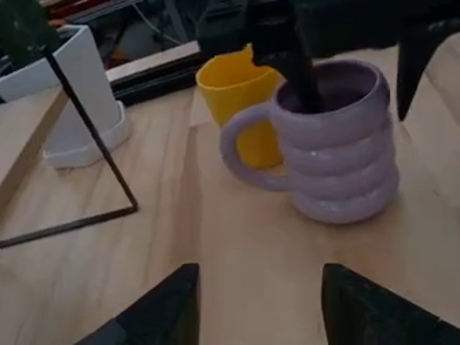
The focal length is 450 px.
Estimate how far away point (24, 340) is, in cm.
37.7
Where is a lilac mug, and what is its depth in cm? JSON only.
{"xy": [331, 145], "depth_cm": 30.3}
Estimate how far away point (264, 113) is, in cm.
33.4
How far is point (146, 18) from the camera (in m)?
3.350
